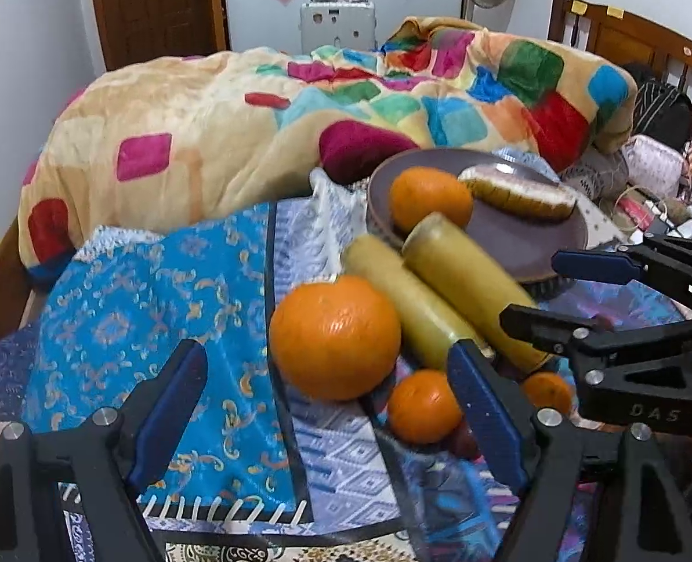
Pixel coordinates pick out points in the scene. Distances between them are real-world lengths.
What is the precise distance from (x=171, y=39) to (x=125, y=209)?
90.27 inches

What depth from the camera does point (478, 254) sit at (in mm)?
192

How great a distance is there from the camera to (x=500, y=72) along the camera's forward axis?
64.4cm

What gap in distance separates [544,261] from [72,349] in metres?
0.36

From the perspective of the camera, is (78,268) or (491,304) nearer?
(491,304)

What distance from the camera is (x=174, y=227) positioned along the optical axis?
0.43m

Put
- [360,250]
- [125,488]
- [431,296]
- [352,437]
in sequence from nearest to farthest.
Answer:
[125,488], [352,437], [431,296], [360,250]

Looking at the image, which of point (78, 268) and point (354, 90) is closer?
point (78, 268)

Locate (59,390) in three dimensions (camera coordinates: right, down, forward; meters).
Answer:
(-0.189, 0.079, 0.173)

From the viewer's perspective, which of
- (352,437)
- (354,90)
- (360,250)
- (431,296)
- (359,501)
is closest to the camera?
(359,501)

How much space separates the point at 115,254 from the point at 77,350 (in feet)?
0.32

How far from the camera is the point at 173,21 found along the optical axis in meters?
1.75

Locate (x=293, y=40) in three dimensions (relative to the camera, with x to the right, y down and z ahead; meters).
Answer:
(-0.284, -1.336, 1.652)

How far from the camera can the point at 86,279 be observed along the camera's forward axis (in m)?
0.24

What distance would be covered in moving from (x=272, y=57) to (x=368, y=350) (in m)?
0.92

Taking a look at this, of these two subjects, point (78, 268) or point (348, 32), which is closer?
point (78, 268)

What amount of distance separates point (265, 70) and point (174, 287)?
712 millimetres

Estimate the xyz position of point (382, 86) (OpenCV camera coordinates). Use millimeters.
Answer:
(77, -382, 628)

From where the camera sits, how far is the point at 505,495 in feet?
0.45

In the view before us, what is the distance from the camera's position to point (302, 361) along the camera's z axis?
6.29 inches

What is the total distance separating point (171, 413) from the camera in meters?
0.08

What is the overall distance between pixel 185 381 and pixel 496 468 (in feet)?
0.29

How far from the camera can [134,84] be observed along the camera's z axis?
52.5 cm
